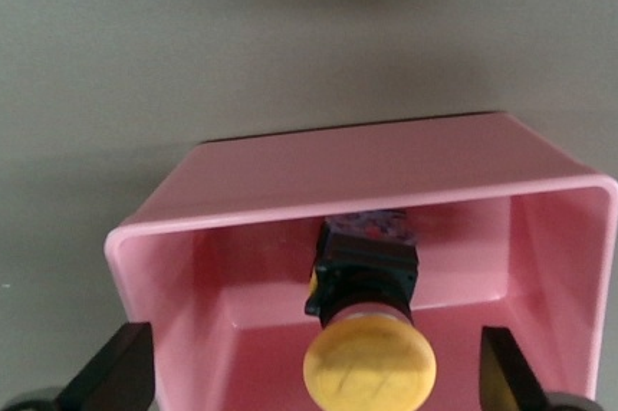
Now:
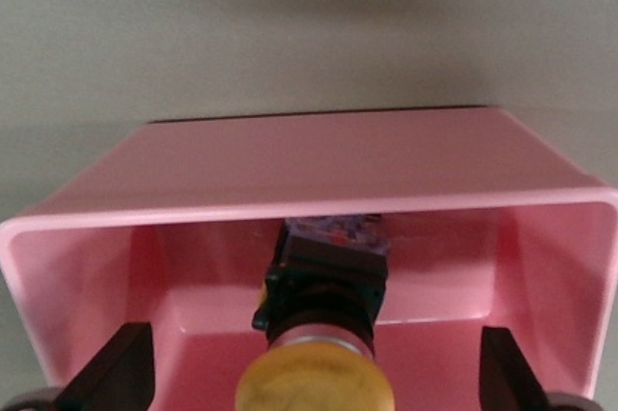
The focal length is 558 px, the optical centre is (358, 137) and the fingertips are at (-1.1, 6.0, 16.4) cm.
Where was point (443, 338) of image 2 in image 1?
[468, 318]
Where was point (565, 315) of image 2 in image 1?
[570, 294]
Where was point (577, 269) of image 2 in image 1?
[577, 251]
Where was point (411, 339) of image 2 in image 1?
[441, 321]
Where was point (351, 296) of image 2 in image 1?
[390, 280]
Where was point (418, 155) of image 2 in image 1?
[440, 157]
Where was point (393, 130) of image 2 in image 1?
[414, 136]
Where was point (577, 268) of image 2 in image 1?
[577, 249]
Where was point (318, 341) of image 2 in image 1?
[369, 316]
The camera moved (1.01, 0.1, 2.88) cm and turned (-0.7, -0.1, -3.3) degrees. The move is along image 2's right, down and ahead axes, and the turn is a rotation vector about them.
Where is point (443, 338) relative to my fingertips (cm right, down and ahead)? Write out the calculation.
Same point in image 1: (468, 318)
Lens distortion: small
Without the rotation = (468, 318) rotated by (0.7, 0.1, 3.3) degrees = (458, 317)
Shift in y = 317 - 338 = -21 px
Pixels from centre = 317 - 137 = 180 px
Depth = (focal length * move down - pixels from centre * move ahead) / shift = (558 * 0.1 - 180 * 2.88) / (-21) = (55.8 - 518.4) / (-21) = -462.6 / (-21) = 22.0 cm
Right of the camera = (x - centre x) * depth / focal length = (443 - 358) * 22.0 / 558 = 3.4 cm
Down from the camera = (y - centre y) * depth / focal length = (338 - 137) * 22.0 / 558 = 7.9 cm
From the fingertips = (right, down, depth) - fingertips = (3.4, 7.9, 22.0) - (-1.1, 6.0, 16.4) = (4.5, 1.9, 5.6) cm
Between the fingers? no
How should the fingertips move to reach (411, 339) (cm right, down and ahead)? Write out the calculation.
Same point in image 1: (441, 321)
Lens distortion: small
Without the rotation = (441, 321) rotated by (0.7, 0.1, 3.3) degrees = (431, 318)
Shift in y = 318 - 339 = -21 px
Pixels from centre = 318 - 137 = 181 px
Depth = (focal length * move down - pixels from centre * move ahead) / shift = (558 * 0.1 - 181 * 2.88) / (-21) = (55.8 - 521.28) / (-21) = -465.48 / (-21) = 22.2 cm
Right of the camera = (x - centre x) * depth / focal length = (411 - 358) * 22.2 / 558 = 2.1 cm
Down from the camera = (y - centre y) * depth / focal length = (339 - 137) * 22.2 / 558 = 8.0 cm
From the fingertips = (right, down, depth) - fingertips = (2.1, 8.0, 22.2) - (-1.1, 6.0, 16.4) = (3.2, 2.0, 5.8) cm
Between the fingers? no
